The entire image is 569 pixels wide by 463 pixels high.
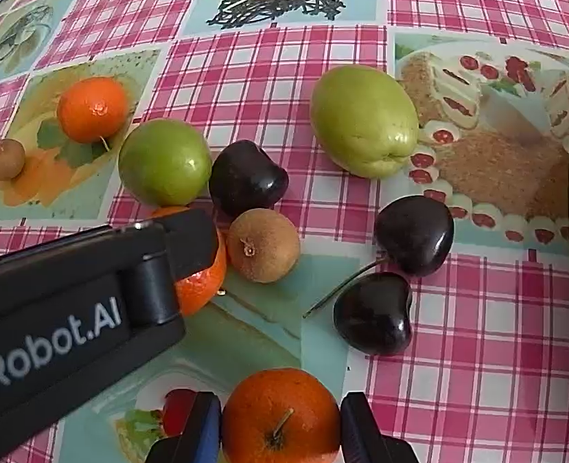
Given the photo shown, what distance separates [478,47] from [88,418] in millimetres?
247

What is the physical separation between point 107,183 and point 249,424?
0.140 m

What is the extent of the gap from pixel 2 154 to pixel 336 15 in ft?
0.653

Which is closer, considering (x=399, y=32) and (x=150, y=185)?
(x=150, y=185)

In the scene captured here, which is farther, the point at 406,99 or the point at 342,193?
the point at 342,193

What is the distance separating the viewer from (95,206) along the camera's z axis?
0.189 meters

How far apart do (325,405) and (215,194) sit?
0.086 m

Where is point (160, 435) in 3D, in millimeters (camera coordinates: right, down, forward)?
(-47, 75, 139)

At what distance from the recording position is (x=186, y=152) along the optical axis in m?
0.139

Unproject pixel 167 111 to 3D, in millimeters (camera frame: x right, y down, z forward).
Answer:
(-59, -62, 203)

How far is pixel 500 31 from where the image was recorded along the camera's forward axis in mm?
185

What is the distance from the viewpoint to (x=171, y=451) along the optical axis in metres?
0.085

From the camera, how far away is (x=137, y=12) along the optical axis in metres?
0.252

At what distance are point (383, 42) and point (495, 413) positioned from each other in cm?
17.3

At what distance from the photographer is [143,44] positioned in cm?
23.3

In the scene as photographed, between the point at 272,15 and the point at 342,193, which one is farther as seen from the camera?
the point at 272,15

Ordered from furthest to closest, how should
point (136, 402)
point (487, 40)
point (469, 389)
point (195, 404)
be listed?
point (487, 40)
point (136, 402)
point (469, 389)
point (195, 404)

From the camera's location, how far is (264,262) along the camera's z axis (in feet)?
0.448

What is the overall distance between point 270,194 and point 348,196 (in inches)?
1.25

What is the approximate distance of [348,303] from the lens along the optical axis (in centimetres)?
13.0

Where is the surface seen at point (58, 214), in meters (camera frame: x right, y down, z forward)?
(-0.114, -0.012, 0.193)

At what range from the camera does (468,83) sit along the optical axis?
175 mm

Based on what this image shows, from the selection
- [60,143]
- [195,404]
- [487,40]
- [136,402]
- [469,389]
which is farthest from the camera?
[60,143]
